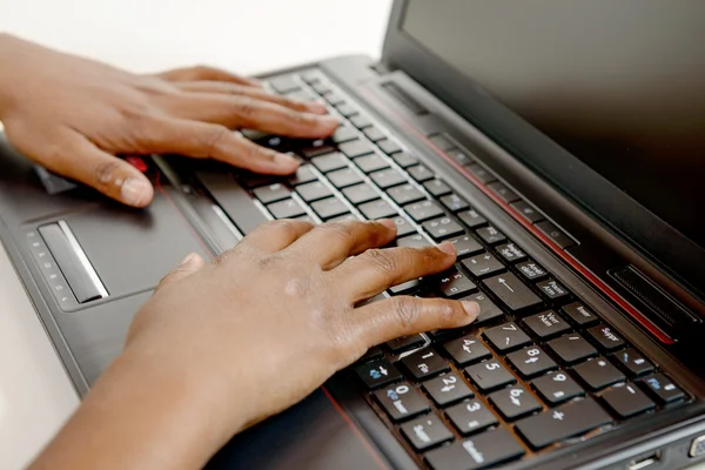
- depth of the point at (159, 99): 652 millimetres
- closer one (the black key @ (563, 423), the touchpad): the black key
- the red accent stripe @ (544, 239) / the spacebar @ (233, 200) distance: 141 millimetres
